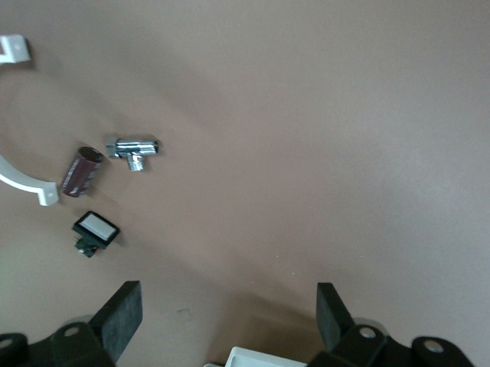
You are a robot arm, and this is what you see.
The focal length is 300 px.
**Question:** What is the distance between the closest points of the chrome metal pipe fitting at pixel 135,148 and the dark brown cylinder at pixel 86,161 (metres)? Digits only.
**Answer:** 0.017

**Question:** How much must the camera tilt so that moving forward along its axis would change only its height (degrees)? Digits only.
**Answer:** 22

